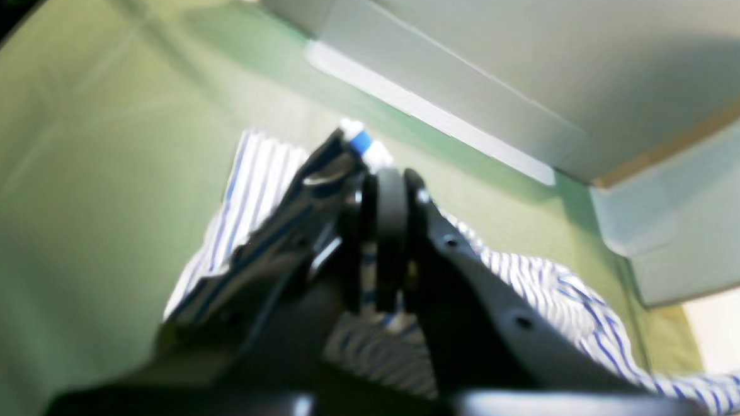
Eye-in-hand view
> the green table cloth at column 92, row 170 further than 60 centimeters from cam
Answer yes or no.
no
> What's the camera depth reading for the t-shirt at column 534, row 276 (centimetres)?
50.0 centimeters
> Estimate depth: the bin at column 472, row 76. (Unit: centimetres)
57.5 centimeters
